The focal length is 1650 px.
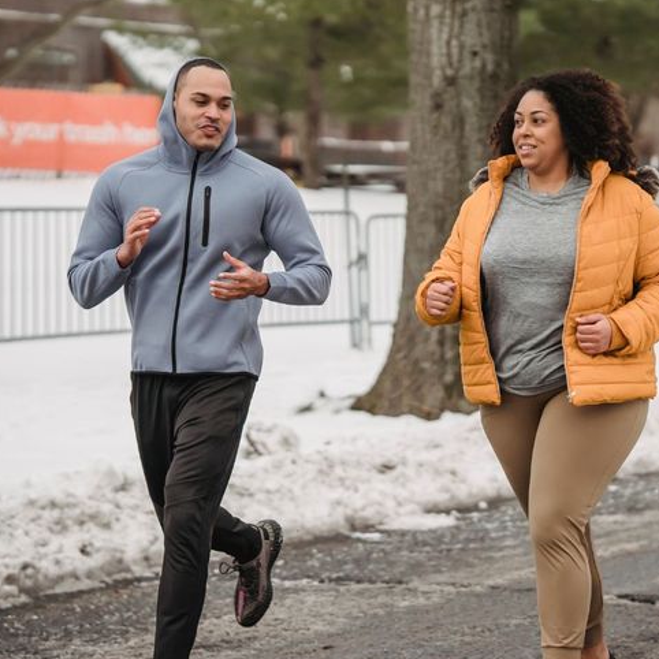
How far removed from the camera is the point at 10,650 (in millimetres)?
5824

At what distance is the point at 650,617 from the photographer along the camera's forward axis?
6273 mm

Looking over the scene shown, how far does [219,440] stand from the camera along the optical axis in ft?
15.9

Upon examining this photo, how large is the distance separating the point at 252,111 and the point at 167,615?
3231 cm

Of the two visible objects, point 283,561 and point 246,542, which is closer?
point 246,542

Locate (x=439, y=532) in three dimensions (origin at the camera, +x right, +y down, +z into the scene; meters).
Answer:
(0.55, 1.02, 8.28)

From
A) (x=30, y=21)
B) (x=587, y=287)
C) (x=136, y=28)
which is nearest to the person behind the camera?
(x=587, y=287)

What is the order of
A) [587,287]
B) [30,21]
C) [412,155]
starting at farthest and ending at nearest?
[30,21] > [412,155] > [587,287]

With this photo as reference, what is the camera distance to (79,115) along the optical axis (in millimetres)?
29499

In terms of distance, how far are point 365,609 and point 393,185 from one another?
31154 millimetres

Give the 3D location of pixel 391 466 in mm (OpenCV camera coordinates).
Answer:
(354, 782, 9392)

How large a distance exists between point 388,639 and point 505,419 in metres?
1.44

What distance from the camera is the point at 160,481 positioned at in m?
5.02

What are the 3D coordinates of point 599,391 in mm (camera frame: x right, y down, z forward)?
(748, 172, 4574)

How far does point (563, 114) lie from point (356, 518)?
4048mm

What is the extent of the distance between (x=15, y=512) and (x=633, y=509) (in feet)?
11.2

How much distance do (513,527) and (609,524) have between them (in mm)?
491

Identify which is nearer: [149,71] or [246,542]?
[246,542]

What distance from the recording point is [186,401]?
16.1 feet

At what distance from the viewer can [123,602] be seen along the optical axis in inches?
260

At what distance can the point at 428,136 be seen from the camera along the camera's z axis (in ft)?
37.1

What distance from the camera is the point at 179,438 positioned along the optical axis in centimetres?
486

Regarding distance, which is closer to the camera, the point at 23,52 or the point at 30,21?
the point at 23,52
